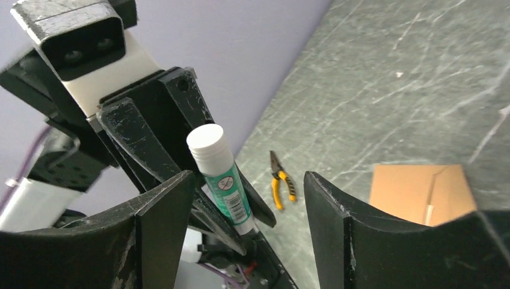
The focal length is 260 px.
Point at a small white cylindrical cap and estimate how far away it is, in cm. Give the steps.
Position in the image: (206, 139)
Endpoints: (201, 126), (220, 174)
Span in pixels = √((220 − 201)² + (174 − 126)²) = 52 px
Physical span ≈ 2.8 cm
Depth = focal length × physical span / span in pixels = 260 × 2.8 / 52 = 14.0 cm
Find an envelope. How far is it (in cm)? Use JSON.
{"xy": [420, 192], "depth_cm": 38.6}
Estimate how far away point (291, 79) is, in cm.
73.5
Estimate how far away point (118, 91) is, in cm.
17.0
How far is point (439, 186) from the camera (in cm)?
37.3
